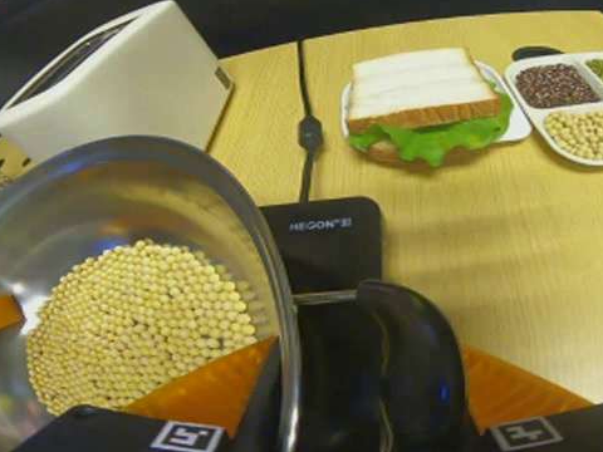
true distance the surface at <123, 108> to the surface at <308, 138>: 14 centimeters
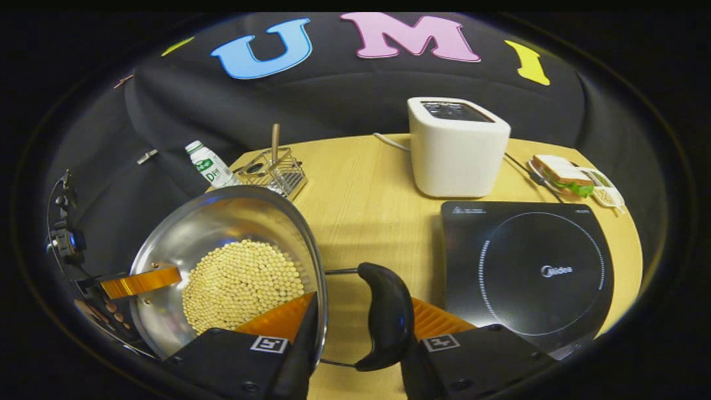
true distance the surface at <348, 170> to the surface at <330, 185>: 6 centimeters
